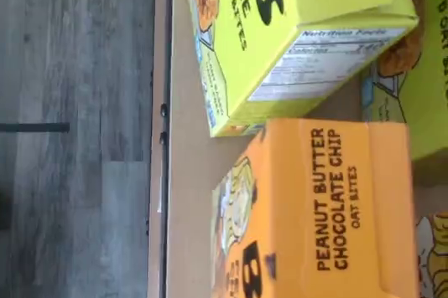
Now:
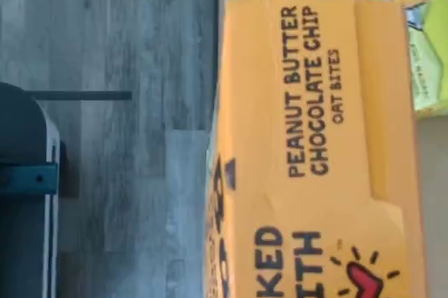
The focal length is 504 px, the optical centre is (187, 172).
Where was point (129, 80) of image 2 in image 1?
[67, 112]
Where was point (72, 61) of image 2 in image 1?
[10, 93]
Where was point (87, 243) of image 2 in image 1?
[18, 276]
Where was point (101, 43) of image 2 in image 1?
[39, 76]
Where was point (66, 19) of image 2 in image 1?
[6, 53]
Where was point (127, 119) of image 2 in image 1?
[63, 150]
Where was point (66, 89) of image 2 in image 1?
[3, 120]
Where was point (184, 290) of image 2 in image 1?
out of view
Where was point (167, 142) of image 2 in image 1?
[103, 174]
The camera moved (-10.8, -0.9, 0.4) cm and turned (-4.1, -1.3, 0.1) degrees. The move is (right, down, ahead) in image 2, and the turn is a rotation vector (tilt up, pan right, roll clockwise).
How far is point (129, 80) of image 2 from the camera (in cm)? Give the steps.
Same point in image 1: (67, 112)
Lens distortion: small
With the camera's turn undone = (67, 112) rotated by (4.1, 1.3, -0.1) degrees = (78, 76)
Parallax in x = 78 − 129 = -51 px
Pixels from centre = 78 − 187 = -109 px
Depth = (focal length × move right − pixels from centre × move ahead) ÷ parallax = (504 × (-10.8) − (-109) × 0.4) ÷ (-51) = (-5443.2 − (-43.6)) ÷ (-51) = -5399.6 ÷ (-51) = 105.9 cm
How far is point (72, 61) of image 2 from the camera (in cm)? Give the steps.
Same point in image 1: (10, 93)
Lens distortion: small
With the camera's turn undone = (10, 93) rotated by (4.1, 1.3, -0.1) degrees = (20, 57)
Parallax in x = 20 − 72 = -52 px
Pixels from centre = 20 − 187 = -167 px
Depth = (focal length × move right − pixels from centre × move ahead) ÷ parallax = (504 × (-10.8) − (-167) × 0.4) ÷ (-52) = (-5443.2 − (-66.8)) ÷ (-52) = -5376.4 ÷ (-52) = 103.4 cm
